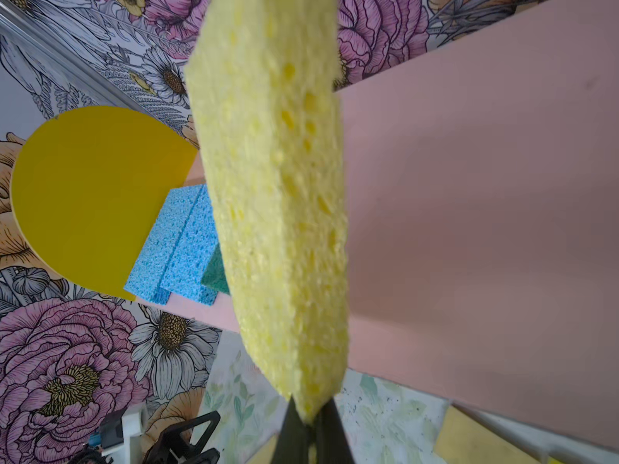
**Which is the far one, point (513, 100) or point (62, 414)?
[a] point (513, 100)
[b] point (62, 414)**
b

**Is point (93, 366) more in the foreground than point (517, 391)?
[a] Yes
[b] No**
b

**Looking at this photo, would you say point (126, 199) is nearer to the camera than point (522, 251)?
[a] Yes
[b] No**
b

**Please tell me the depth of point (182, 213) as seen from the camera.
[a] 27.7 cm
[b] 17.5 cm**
a

